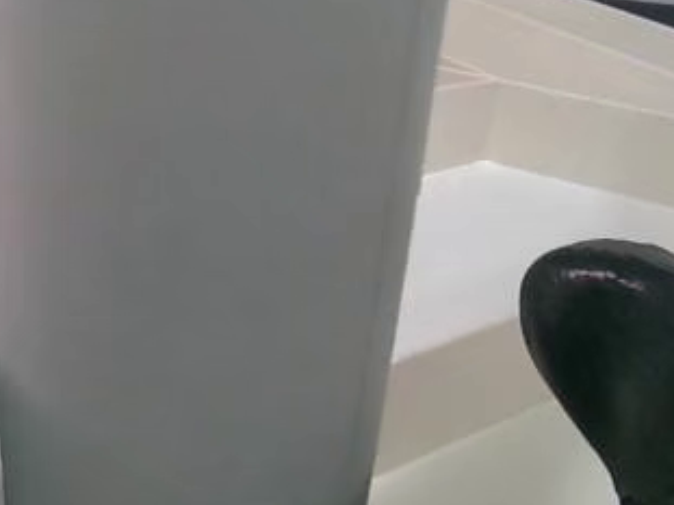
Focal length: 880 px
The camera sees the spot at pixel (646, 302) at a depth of 8.4 centimetres.
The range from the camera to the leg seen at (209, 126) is 5.9 centimetres.
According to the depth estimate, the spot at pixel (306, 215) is 6.4 centimetres from the camera.
